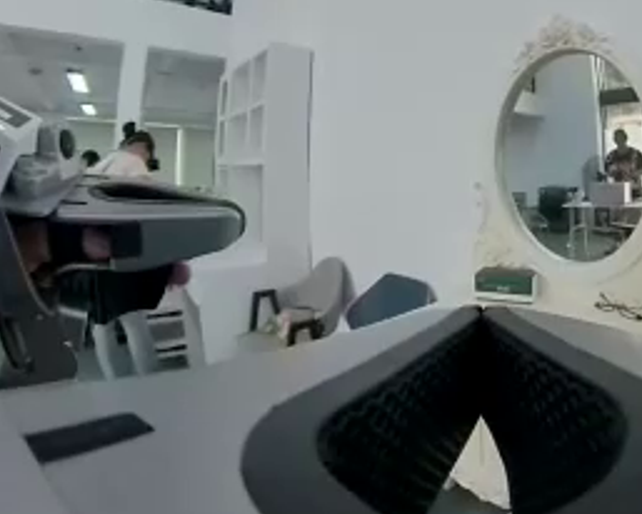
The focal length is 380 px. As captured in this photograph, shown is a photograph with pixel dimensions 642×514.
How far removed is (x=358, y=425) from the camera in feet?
0.284

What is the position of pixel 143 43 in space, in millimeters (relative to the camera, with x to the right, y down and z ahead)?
(-1790, -1775, 3315)

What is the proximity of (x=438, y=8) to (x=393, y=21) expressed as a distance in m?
0.275

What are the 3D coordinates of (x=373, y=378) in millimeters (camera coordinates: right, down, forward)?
(11, 28, 91)

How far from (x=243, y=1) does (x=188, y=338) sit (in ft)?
9.036

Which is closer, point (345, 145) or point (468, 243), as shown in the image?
point (468, 243)

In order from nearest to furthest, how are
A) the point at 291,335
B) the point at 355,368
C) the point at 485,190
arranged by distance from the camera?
the point at 355,368 → the point at 485,190 → the point at 291,335

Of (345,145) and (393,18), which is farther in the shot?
(345,145)

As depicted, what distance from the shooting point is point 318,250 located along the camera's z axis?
2.096 metres

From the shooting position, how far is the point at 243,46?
9.976ft

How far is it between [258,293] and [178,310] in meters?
0.765

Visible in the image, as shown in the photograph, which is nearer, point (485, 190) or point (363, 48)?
point (485, 190)

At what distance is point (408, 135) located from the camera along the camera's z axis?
4.448 feet

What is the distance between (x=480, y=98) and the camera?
101.7 cm

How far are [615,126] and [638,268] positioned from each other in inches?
14.12

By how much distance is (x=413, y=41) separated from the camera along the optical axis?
125.1 cm

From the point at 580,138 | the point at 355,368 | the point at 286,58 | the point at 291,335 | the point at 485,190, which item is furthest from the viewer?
the point at 286,58

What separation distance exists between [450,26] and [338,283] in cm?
122.2

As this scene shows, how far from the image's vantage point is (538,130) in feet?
2.869

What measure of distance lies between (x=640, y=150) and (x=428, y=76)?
808 mm

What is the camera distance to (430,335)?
0.344 ft

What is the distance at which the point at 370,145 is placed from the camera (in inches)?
62.27

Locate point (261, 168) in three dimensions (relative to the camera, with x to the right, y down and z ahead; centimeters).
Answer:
(-32.6, -44.7, 207.7)
